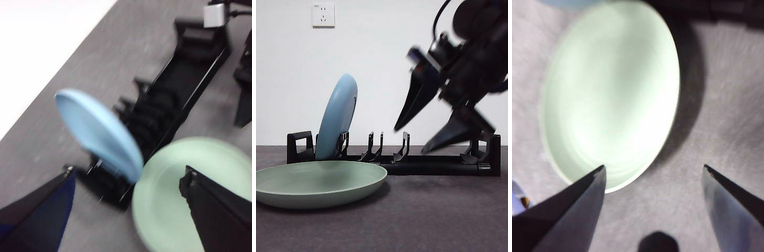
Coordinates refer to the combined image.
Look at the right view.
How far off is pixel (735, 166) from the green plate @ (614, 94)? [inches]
6.0 inches
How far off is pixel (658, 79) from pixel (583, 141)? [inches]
4.8 inches
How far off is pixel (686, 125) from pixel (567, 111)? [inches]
6.5 inches
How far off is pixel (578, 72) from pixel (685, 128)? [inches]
6.4 inches
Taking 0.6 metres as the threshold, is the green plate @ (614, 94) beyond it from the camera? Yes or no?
no
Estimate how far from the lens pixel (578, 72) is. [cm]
30.2 centimetres
